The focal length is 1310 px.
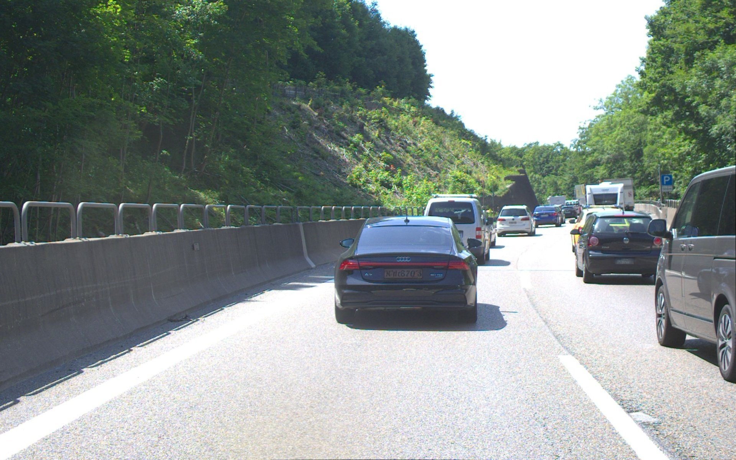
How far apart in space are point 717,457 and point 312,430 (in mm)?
2647

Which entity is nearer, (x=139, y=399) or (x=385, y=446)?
(x=385, y=446)

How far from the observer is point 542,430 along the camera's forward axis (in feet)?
29.3

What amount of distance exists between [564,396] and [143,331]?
6.38 m

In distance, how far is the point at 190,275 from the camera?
1901 cm

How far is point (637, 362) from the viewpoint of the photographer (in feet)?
42.3

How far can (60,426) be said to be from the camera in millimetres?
8977

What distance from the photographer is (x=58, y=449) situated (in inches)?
320

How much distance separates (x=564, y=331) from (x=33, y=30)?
37.8m

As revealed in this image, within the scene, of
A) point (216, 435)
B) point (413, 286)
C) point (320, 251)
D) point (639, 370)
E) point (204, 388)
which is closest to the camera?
point (216, 435)

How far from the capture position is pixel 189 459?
25.8 feet

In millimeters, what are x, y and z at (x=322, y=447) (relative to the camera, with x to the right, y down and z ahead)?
(-272, 1380, 8217)

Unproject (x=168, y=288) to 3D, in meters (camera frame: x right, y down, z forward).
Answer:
(-2.64, 0.84, 17.55)

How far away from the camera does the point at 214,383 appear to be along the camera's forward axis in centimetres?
1118

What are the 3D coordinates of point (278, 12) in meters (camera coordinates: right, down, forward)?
(-5.25, -12.79, 79.47)

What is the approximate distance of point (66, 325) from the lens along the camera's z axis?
12.9m

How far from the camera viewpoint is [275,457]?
7.88 m

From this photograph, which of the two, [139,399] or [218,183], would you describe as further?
[218,183]

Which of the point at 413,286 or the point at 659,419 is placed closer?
the point at 659,419

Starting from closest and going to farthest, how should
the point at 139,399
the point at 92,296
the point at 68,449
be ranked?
1. the point at 68,449
2. the point at 139,399
3. the point at 92,296

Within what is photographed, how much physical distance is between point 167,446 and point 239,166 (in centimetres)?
6908

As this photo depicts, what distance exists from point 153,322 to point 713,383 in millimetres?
7145

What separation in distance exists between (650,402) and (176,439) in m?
3.89
